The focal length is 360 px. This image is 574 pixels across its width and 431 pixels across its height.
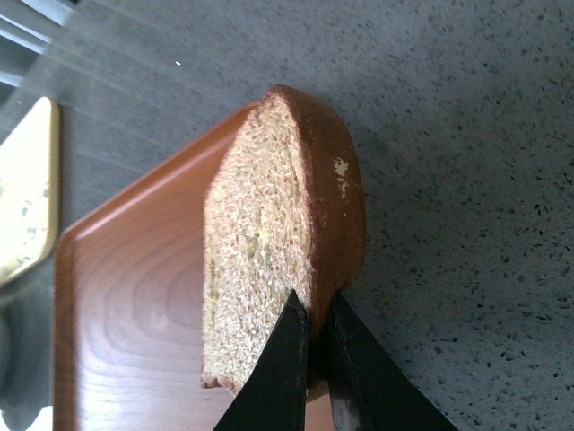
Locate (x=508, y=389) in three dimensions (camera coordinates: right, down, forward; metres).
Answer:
(0.088, 0.068, 0.141)

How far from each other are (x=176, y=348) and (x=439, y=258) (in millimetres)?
189

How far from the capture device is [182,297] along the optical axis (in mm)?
258

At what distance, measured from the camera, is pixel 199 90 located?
11.64 inches

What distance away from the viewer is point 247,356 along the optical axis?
130 millimetres

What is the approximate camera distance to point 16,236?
1.567 feet

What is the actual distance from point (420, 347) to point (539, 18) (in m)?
0.15

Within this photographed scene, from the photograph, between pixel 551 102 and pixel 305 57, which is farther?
pixel 305 57

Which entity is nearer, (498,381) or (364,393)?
(364,393)

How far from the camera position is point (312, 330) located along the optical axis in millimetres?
83

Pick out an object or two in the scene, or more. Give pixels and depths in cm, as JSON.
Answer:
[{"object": "wood-grain tray", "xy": [134, 297], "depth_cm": 29.3}]

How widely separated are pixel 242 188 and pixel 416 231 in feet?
0.28

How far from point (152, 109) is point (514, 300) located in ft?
1.05

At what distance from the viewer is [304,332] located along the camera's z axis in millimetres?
79

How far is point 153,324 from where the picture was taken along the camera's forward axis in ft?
0.89

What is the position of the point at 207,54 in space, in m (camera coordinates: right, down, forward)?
(-0.067, -0.139, 0.298)

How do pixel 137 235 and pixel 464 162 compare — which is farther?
pixel 137 235

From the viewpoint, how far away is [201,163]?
0.901 feet
